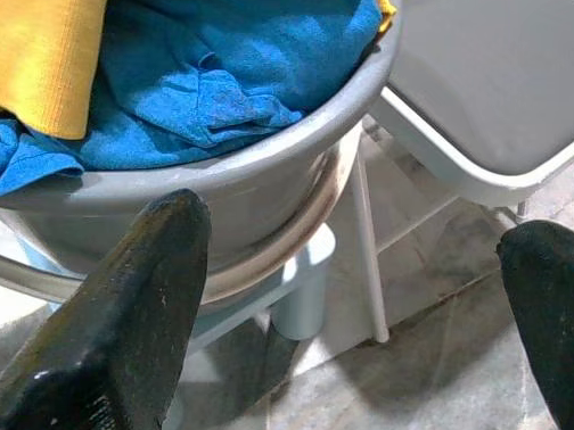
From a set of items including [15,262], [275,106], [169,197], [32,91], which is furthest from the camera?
[15,262]

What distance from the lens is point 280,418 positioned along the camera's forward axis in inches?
28.39

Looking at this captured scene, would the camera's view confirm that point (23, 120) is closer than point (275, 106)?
Yes

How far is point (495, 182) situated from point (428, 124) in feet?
0.312

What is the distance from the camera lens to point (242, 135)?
0.205 metres

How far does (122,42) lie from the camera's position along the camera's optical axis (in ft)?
0.632

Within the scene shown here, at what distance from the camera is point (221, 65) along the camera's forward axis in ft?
0.677

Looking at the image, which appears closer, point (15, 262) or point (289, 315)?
point (15, 262)

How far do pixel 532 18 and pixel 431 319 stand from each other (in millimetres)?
519

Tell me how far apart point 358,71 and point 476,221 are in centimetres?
78.9

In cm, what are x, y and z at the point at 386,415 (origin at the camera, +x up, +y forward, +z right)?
(-33.4, 73.4, 16.6)

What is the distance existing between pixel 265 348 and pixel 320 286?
18.7 cm

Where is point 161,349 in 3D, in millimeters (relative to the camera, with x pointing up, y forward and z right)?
(-22, 76, -21)

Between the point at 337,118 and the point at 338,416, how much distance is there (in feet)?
2.078

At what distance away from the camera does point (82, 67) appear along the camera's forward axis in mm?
177

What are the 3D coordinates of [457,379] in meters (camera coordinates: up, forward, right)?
(-0.291, 0.773, 0.301)

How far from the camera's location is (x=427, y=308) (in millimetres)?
833

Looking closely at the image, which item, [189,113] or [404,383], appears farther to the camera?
[404,383]

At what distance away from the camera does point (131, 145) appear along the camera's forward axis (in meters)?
0.196

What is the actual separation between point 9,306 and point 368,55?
778 millimetres

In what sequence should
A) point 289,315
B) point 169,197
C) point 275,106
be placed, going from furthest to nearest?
point 289,315, point 275,106, point 169,197

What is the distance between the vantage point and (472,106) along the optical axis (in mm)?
501

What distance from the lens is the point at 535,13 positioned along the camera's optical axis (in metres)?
0.611
